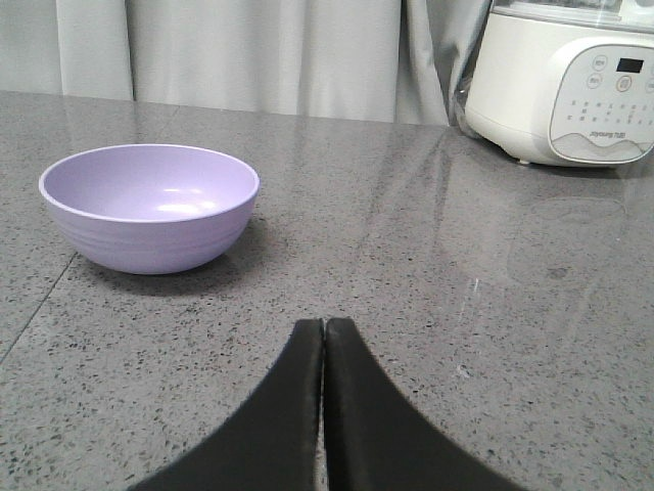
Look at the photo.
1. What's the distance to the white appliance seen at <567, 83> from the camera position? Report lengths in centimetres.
55.9 cm
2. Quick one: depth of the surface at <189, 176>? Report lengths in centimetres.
39.2 cm
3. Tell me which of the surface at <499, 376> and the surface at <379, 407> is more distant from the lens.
The surface at <499, 376>
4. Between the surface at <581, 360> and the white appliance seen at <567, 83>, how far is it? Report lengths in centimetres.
36.4 cm
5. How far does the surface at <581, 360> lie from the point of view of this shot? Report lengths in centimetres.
30.5 cm
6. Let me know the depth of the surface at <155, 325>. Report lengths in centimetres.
29.2 cm
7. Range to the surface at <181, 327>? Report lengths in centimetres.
29.2 cm
